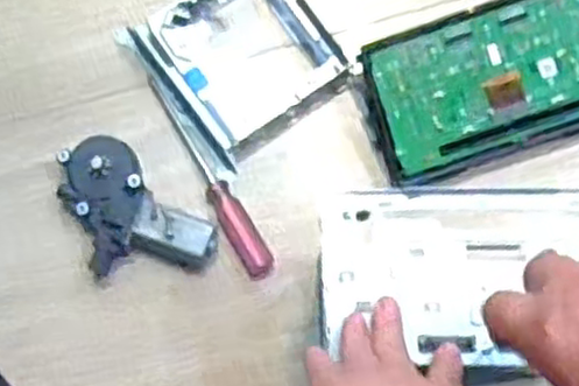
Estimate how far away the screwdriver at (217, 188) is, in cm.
69.9
